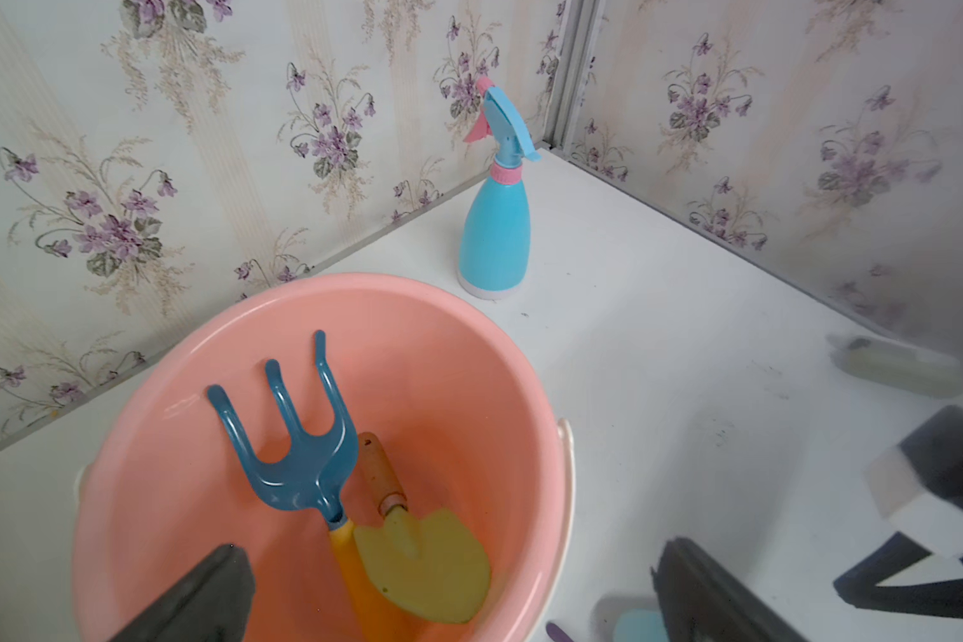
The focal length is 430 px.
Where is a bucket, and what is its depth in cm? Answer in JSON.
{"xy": [436, 380], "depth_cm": 29.6}
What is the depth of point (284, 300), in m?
0.257
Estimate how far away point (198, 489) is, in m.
0.227
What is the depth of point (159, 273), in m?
0.430
